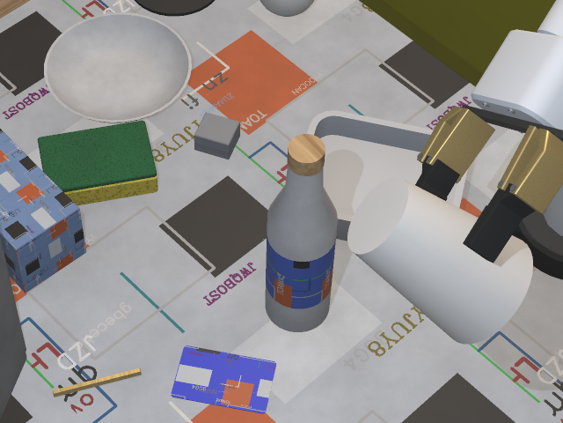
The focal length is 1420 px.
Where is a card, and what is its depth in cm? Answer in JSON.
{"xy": [223, 379], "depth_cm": 127.2}
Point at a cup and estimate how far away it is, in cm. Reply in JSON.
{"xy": [439, 260], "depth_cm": 94.2}
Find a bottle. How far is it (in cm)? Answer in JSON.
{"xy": [301, 241], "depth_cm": 119.0}
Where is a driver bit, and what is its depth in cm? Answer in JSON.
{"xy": [97, 382], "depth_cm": 126.1}
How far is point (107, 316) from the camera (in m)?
1.309
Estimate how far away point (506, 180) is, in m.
0.929
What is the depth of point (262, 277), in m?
1.339
